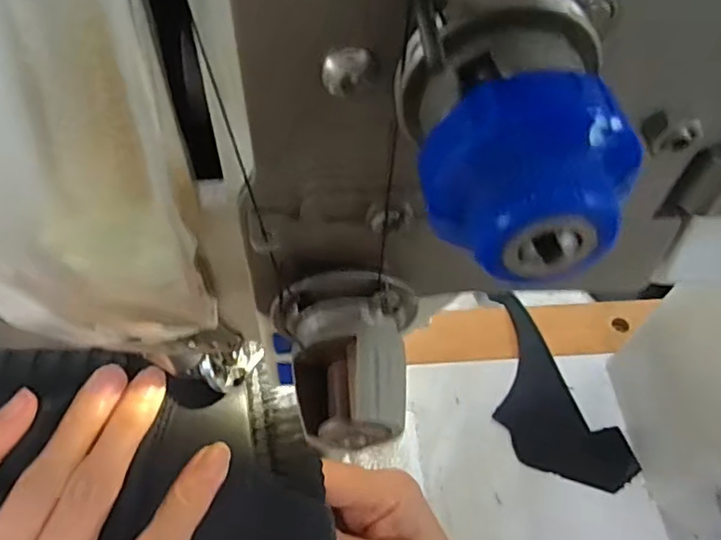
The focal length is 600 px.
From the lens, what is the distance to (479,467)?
417 mm

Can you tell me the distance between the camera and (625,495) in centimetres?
41.1

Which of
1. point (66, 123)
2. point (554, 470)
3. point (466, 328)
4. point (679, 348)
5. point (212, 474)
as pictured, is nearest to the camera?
point (66, 123)

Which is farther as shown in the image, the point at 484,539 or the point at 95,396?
the point at 484,539

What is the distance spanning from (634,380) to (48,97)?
16.96 inches

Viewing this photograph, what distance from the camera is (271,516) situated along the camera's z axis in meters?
0.221

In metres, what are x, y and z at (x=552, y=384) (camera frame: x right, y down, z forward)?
(0.145, 0.088, 0.456)

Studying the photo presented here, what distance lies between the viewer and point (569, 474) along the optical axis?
0.419m

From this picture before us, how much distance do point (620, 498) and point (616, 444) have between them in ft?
0.123

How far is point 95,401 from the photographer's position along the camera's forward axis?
21.7cm

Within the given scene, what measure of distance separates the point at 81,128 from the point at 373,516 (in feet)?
0.667

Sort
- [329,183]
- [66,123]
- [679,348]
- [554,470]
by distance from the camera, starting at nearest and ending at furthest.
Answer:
[66,123], [329,183], [679,348], [554,470]

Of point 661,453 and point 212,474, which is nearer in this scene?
point 212,474

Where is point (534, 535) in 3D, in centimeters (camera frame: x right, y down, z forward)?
(11.4, 17.5, 39.3)

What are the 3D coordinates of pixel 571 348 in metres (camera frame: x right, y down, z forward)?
(0.167, 0.063, 0.480)

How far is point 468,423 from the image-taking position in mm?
434

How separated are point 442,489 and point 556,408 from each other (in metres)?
0.107

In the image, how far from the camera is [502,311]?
496 mm

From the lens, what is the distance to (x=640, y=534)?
400mm

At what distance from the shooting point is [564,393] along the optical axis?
17.82 inches

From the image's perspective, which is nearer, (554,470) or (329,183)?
(329,183)

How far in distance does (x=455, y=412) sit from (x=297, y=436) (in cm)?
22.5

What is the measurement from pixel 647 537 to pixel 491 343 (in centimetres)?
16.7
